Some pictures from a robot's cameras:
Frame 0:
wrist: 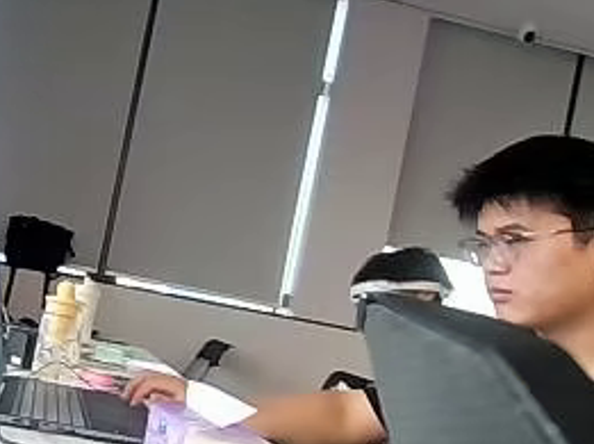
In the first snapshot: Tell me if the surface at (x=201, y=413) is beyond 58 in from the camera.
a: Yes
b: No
b
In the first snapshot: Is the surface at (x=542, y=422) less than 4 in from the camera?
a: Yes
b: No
a
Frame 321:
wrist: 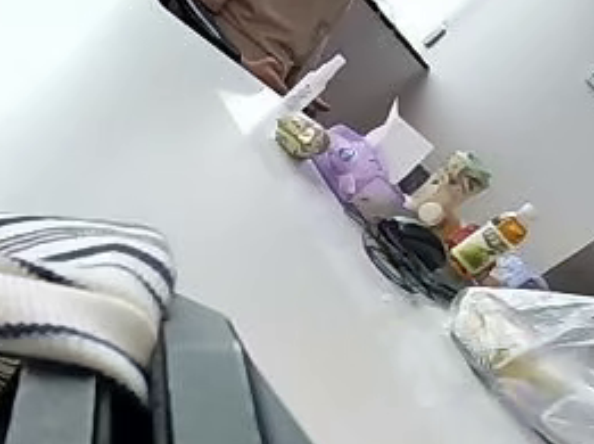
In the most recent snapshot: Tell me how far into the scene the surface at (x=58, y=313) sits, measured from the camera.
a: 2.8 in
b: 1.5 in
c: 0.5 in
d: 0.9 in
a
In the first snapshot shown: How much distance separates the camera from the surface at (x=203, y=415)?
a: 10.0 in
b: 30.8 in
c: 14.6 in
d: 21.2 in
b
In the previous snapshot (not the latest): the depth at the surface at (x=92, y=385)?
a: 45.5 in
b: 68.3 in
a
